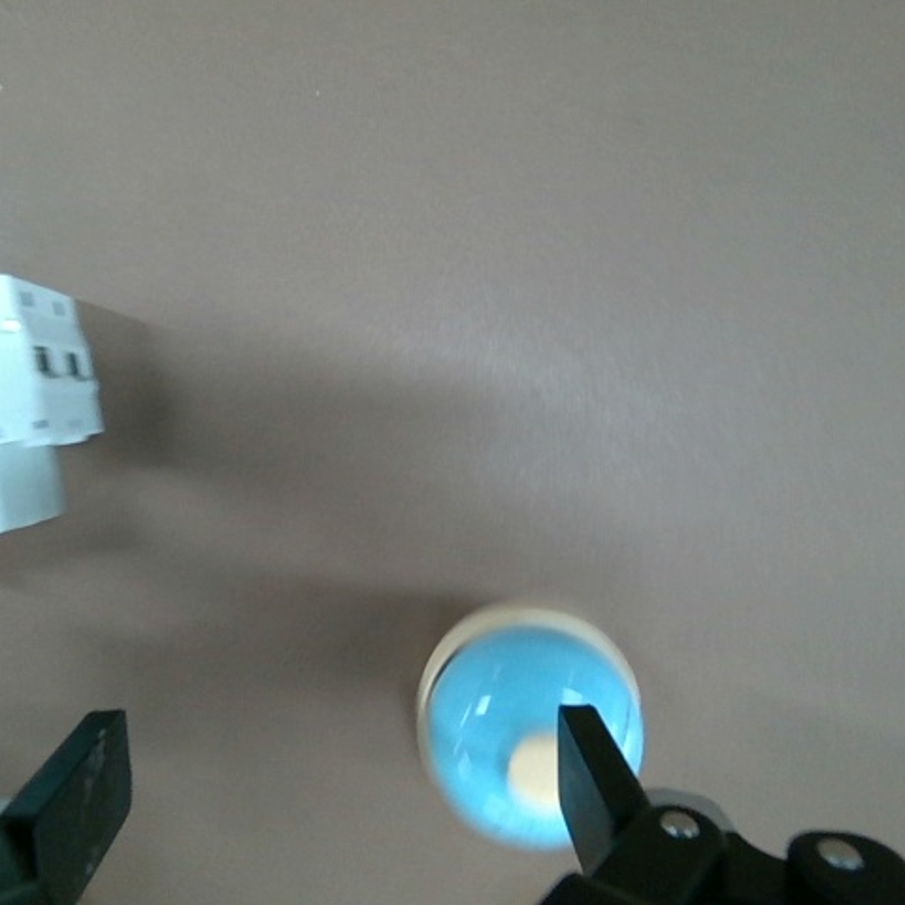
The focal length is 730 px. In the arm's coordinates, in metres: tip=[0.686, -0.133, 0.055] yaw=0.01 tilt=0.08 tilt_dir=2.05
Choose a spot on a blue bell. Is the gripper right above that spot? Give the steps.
Blue bell: pixel (526, 728)
Where the gripper would land: (361, 641)
Offset right in the picture ~ 0.045 m
Offset up in the picture ~ -0.013 m
Picture right, in the arm's axes = (cos(yaw), sin(yaw)) = (cos(0.01), sin(0.01)) = (1.000, 0.010)
Picture up, in the arm's axes = (-sin(yaw), cos(yaw)) = (-0.010, 1.000)
Move = offset right * picture right + offset up * picture up = 0.045 * (1.000, 0.010) + (-0.013) * (-0.010, 1.000) = (0.045, -0.013) m
New position = tip + move = (0.686, -0.133) + (0.045, -0.013) = (0.731, -0.146) m
Length of the move = sqrt(0.045**2 + (-0.013)**2) = 0.047 m
Lined up (within 0.02 m)? 0.047 >= 0.02, so no
